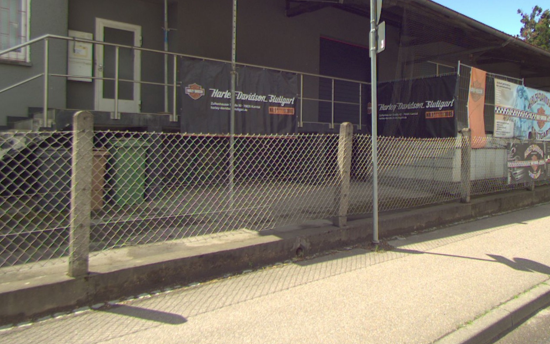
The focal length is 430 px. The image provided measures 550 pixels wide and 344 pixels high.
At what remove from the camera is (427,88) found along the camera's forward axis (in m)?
9.54

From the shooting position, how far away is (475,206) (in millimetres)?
7450

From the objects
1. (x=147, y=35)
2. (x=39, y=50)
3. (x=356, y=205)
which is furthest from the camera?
(x=147, y=35)

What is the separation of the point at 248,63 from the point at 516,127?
23.3 ft

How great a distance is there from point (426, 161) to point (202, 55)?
5.41 meters

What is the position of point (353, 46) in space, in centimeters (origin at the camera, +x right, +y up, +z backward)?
(249, 380, -1324)

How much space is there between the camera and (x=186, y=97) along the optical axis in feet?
25.9

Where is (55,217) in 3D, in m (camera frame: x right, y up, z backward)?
(-3.02, -0.59, -6.31)

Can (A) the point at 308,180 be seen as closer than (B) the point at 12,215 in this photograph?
No

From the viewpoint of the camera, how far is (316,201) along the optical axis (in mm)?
7935

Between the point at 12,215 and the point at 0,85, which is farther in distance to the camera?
the point at 0,85

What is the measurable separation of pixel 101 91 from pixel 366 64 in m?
8.21

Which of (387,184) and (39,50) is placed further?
(387,184)

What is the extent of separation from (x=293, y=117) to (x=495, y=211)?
5.60 m

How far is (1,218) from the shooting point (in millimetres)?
6271

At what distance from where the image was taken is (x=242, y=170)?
35.0 ft

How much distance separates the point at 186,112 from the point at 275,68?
7.37ft

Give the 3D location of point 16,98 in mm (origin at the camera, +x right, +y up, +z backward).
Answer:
(-4466, 1242, -7813)

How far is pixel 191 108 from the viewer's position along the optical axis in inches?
314

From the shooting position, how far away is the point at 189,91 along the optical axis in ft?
26.0

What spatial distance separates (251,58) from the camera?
1069 cm

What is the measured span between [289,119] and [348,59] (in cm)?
495

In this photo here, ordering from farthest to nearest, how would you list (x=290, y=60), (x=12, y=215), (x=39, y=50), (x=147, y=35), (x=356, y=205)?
(x=290, y=60) > (x=147, y=35) > (x=39, y=50) > (x=356, y=205) > (x=12, y=215)
